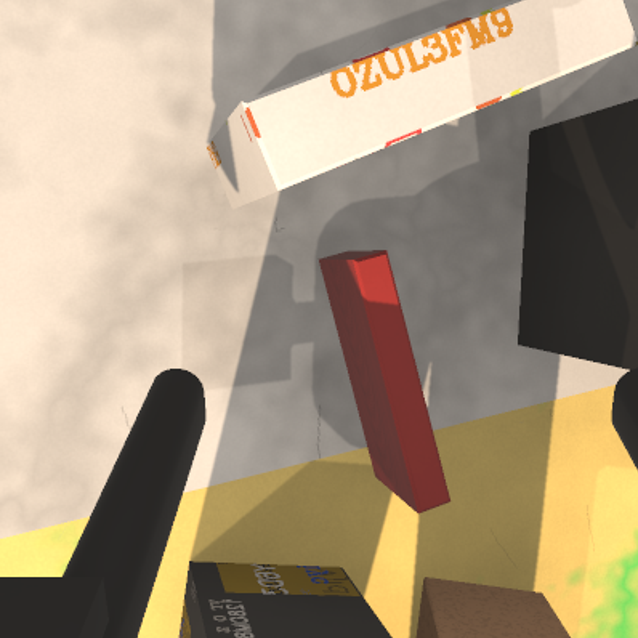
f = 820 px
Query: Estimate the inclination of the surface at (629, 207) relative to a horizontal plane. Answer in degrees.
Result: 90
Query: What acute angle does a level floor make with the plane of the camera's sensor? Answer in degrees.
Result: 14
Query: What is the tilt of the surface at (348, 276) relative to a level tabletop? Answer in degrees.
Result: 90
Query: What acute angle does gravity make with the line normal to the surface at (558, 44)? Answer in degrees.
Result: 0
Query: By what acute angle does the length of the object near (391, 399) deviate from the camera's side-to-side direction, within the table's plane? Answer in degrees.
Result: 75
